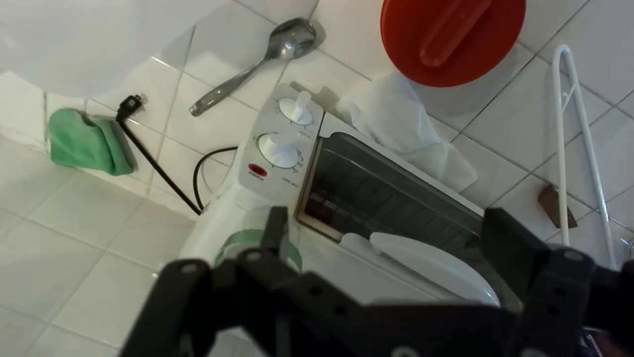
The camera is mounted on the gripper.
Operator: What's the distance to the spoon near (292, 39) from the camera position? No need to be exact. Reply in plain English.
Robot: Roughly 385mm from the viewpoint.
Operator: What's the distance to the surface at (391, 54) from the camera position? No need to be exact. Reply in plain English.
Robot: Roughly 340mm from the viewpoint.
Operator: What's the distance to the surface at (161, 67) from the camera position? No need to be exact. Reply in plain English.
Robot: Roughly 454mm from the viewpoint.
Operator: What's the distance to the surface at (265, 281) from the camera position? No need to be exact. Reply in plain English.
Robot: Roughly 101mm from the viewpoint.
Operator: What's the distance to the surface at (396, 117) from the camera position? No need to be exact. Reply in plain English.
Robot: Roughly 429mm from the viewpoint.
Operator: What's the distance to the surface at (12, 159) from the camera position? No need to be exact. Reply in plain English.
Robot: Roughly 546mm from the viewpoint.
Operator: which one is more distant the surface at (64, 49) or the surface at (549, 287)
Reply in plain English.
Robot: Probably the surface at (64, 49).
Operator: Give me the direct distance from the surface at (265, 281) to the spoon near (292, 39). No need to be exact. Reply in plain English.
Robot: Best guess: 334mm.
